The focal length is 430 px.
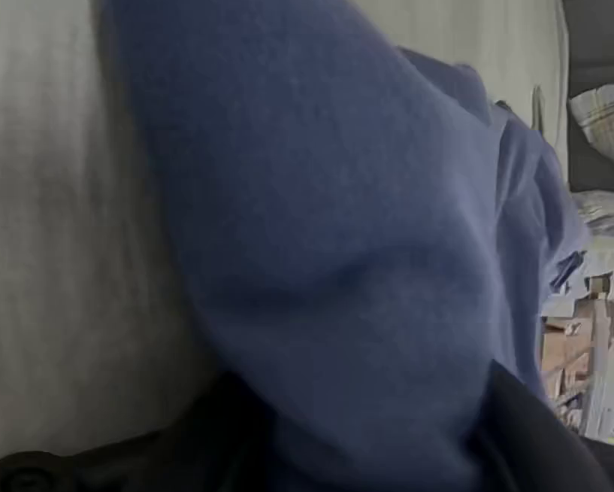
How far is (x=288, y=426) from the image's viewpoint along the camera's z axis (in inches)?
3.06

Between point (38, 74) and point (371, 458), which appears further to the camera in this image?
point (371, 458)

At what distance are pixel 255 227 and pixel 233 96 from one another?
0.070ft

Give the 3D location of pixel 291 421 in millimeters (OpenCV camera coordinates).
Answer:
(-3, 33, 77)

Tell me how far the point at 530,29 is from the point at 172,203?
21.36 inches

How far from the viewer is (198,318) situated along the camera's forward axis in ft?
0.259

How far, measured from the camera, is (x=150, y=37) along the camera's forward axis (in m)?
0.060

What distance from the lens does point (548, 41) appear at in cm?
56.5

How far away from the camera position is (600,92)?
0.625m

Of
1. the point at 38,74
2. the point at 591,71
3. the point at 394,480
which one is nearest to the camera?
the point at 38,74

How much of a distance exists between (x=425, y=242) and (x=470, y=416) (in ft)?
0.108

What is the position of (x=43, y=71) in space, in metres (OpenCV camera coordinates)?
(-0.037, -0.021, 0.049)

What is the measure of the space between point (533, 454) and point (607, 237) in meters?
0.815

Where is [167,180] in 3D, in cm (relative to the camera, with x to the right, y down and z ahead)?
(-2.4, -1.0, 7.2)

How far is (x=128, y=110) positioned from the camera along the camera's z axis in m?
0.062

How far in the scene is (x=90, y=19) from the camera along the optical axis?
0.053m

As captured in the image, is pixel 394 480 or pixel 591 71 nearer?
pixel 394 480

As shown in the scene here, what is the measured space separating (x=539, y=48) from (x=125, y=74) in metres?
0.618

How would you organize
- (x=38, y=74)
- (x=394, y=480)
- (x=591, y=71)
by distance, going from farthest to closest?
(x=591, y=71) → (x=394, y=480) → (x=38, y=74)

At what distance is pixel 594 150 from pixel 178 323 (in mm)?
823

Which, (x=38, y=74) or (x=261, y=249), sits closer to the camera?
(x=38, y=74)

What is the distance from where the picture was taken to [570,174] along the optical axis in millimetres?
701

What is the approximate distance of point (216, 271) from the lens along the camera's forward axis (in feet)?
0.250
